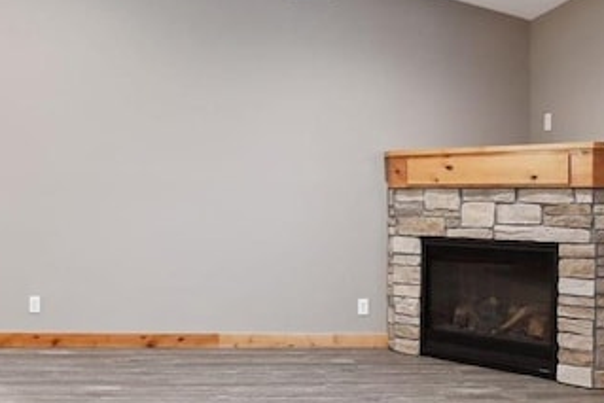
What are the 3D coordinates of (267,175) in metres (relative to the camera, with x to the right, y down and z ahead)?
(-0.28, -0.20, 5.24)

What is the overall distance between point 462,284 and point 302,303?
1.18 meters

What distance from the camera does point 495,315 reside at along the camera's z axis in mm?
4933

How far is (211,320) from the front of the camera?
516cm

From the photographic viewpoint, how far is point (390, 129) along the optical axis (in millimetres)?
5389

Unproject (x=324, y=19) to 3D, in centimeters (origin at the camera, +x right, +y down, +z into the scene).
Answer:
(16, -140, 530)

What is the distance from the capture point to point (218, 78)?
518 centimetres

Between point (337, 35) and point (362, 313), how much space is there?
7.07ft

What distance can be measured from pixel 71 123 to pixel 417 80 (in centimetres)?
270

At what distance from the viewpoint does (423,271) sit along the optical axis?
5.20 metres

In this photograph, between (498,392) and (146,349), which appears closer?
(498,392)

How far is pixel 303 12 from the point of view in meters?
5.28

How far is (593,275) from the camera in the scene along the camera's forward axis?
14.5 ft

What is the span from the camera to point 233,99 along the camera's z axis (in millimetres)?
5199

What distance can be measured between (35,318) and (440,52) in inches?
147

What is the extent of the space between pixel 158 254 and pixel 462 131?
255 centimetres

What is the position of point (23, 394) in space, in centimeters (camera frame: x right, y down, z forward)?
(-160, 111, 371)

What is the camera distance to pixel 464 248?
5.05 meters

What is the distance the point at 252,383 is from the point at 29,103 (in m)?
2.69

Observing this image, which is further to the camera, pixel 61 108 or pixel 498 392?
pixel 61 108

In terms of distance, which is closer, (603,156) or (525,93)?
(603,156)
